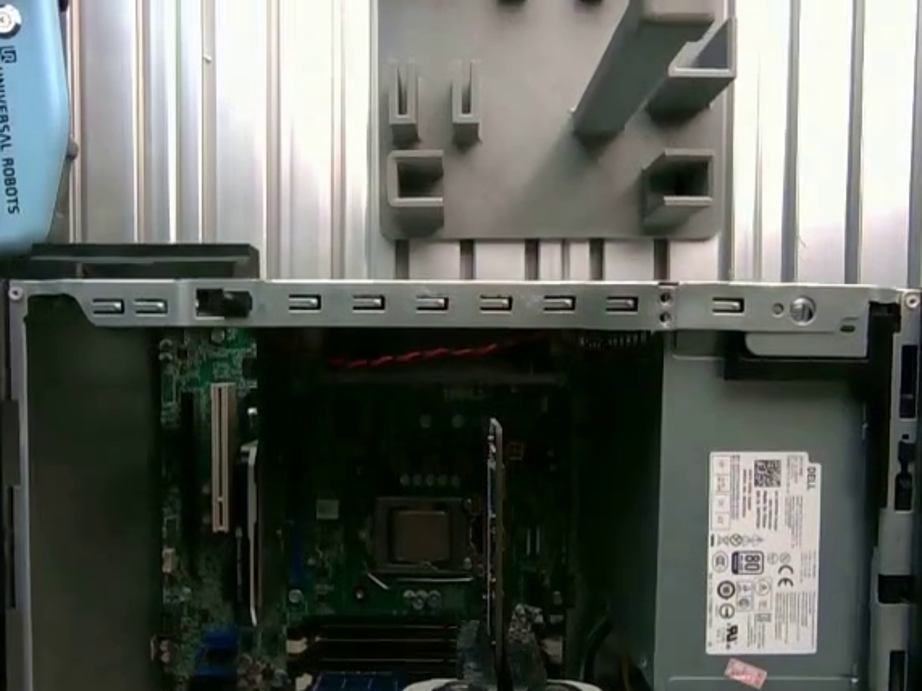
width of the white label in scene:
1.7 inches
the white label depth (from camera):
9.5 inches
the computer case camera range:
8.7 inches
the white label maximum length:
3.1 inches
